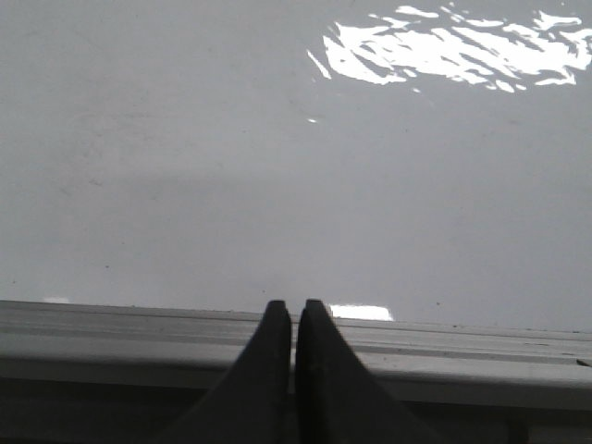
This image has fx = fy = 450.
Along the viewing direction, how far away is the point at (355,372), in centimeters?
Roughly 8.0 cm.
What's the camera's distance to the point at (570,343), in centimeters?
Roughly 16.9 cm.
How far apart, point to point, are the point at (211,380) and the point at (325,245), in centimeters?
Roughly 6.2 cm.
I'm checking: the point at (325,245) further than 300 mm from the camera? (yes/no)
No.
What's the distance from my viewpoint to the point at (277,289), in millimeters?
Roughly 172 mm.
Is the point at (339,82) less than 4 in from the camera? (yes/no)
No.
